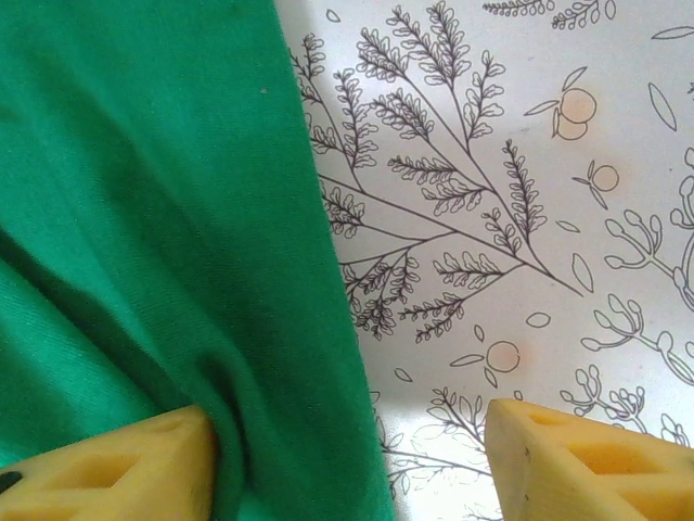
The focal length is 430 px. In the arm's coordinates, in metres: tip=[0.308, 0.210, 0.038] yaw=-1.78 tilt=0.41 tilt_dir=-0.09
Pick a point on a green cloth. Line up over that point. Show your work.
Green cloth: pixel (169, 276)
Going straight down, the gripper lands at: (356, 409)
Gap right in the image ≈ -0.042 m
Gap up in the image ≈ 0.032 m
Image right, in the arm's axes = (cos(yaw), sin(yaw)) = (cos(-1.78), sin(-1.78)) = (-0.208, -0.978)
Image up, in the arm's axes = (-sin(yaw), cos(yaw)) = (0.978, -0.208)
Move = gap right · image right + gap up · image up = -0.042 · (-0.208, -0.978) + 0.032 · (0.978, -0.208) = (0.040, 0.034) m
Target = tip + move = (0.308, 0.210) + (0.040, 0.034) = (0.348, 0.244) m
Distance to move = √(0.040² + 0.034²) = 0.052 m
Lined up before moving (within 0.02 m)? 0.052 ≥ 0.02, so no
